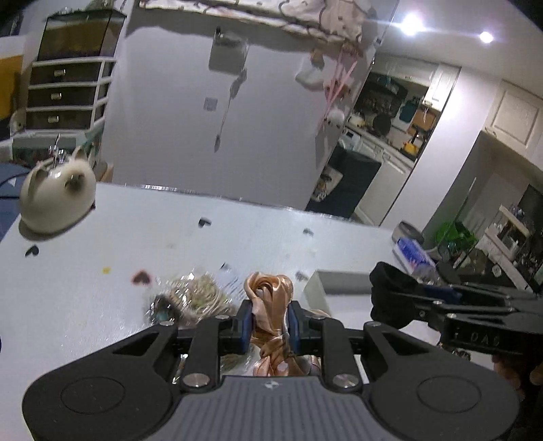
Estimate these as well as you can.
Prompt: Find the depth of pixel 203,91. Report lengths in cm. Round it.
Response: 91

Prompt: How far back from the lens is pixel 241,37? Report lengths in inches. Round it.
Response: 31

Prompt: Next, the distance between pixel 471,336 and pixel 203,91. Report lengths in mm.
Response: 1154

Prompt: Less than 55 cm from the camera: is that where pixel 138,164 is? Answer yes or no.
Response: No

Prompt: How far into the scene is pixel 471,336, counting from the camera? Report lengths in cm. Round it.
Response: 11

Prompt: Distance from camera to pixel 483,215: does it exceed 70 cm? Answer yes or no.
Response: Yes

